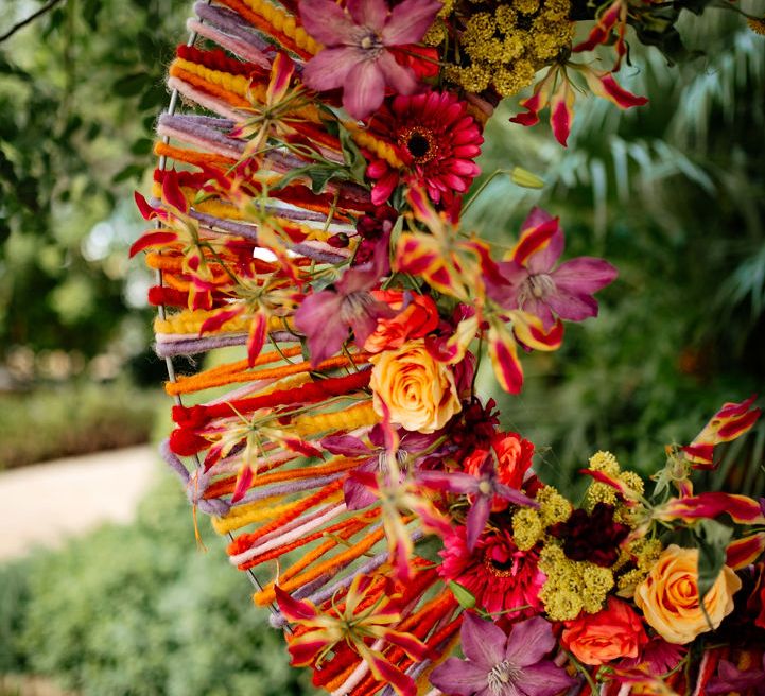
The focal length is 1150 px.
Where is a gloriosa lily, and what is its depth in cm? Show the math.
Pixel: (567, 97)
Edges: (510, 119), (644, 97)
Span in pixels = sqrt((644 - 510)^2 + (119 - 97)^2) = 136 px
Physical span: about 11.4 cm
Depth = focal length * physical span / span in pixels = 1150 * 11.4 / 136 = 96.4 cm
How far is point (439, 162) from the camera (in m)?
0.950
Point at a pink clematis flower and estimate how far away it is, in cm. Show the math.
Pixel: (546, 279)
Edges: (513, 255), (596, 302)
Span in pixels = sqrt((596 - 513)^2 + (302 - 255)^2) = 95 px
Physical span: about 7.3 cm
Depth = focal length * physical span / span in pixels = 1150 * 7.3 / 95 = 88.4 cm
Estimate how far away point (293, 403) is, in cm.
97.1
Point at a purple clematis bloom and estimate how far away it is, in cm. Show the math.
Pixel: (345, 307)
Edges: (309, 349), (389, 230)
Span in pixels = sqrt((389 - 309)^2 + (349 - 230)^2) = 143 px
Physical span: about 10.7 cm
Depth = focal length * physical span / span in pixels = 1150 * 10.7 / 143 = 86.0 cm
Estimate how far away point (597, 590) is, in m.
0.924
